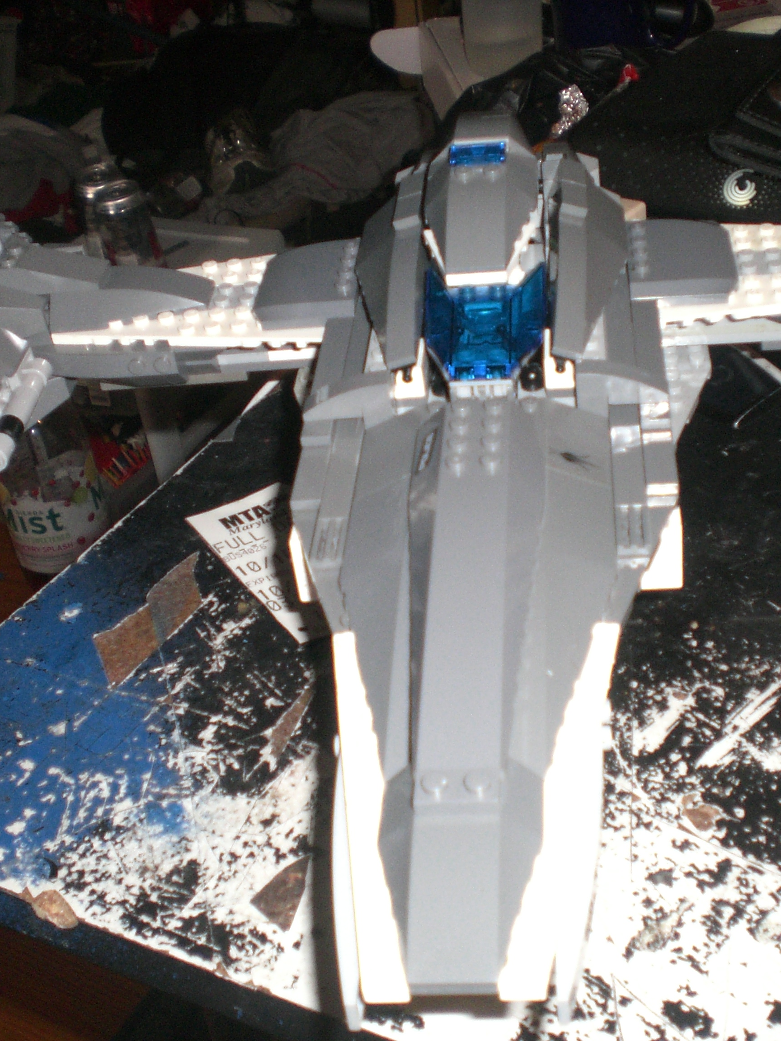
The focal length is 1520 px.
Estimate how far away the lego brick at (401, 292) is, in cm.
43.8
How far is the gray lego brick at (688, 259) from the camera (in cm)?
46.0
